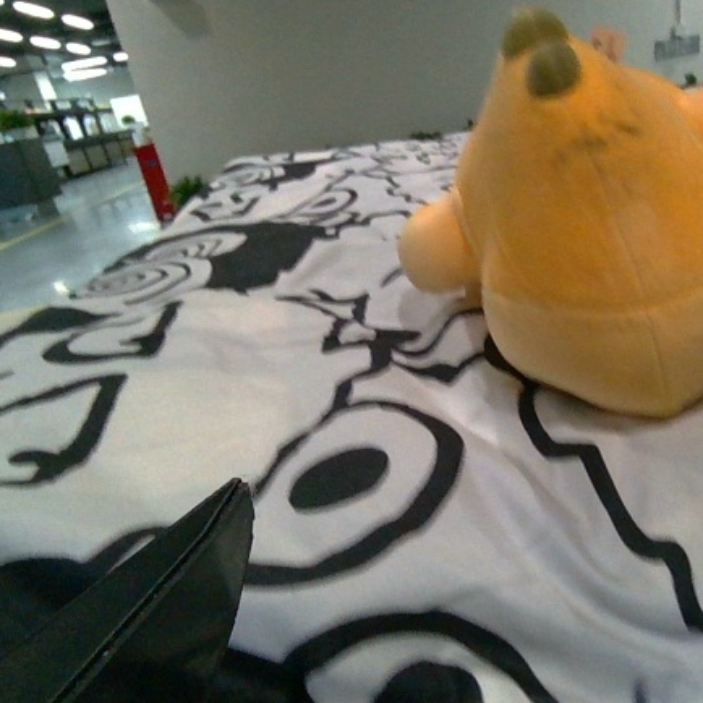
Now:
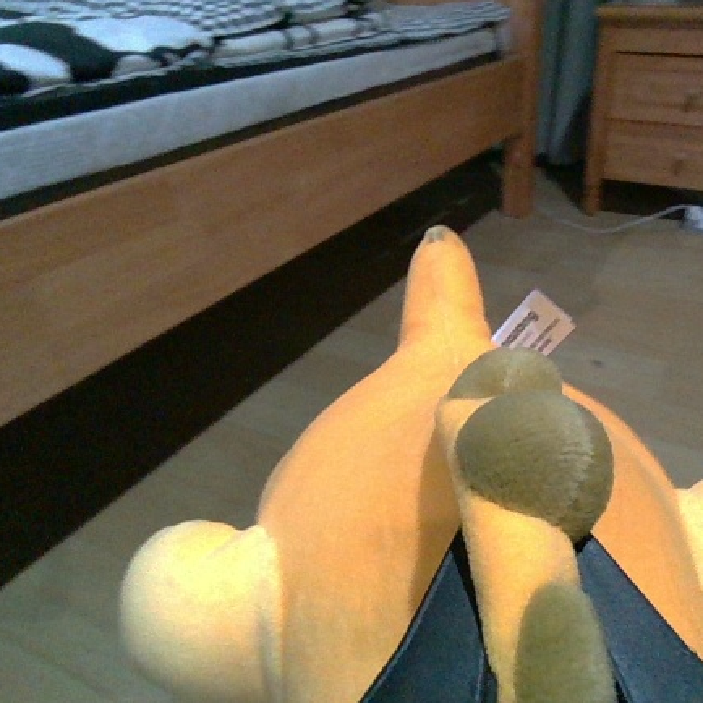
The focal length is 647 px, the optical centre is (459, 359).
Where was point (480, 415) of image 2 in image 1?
moved
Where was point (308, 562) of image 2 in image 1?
moved
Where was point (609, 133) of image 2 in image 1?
hidden
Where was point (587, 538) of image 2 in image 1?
on the gripper
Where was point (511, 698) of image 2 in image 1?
moved
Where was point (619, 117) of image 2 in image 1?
hidden
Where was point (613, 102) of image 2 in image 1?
hidden
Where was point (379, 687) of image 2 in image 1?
on the gripper
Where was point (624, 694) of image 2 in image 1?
on the gripper
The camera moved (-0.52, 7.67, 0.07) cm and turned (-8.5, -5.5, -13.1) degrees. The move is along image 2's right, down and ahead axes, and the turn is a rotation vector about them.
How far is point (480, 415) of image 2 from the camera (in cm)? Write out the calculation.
Match in image 1: it moved, so can't triangulate
Depth by eye ~ 8.1 cm
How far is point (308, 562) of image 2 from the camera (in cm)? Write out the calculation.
Match in image 1: it moved, so can't triangulate
Depth by eye ~ 13.7 cm
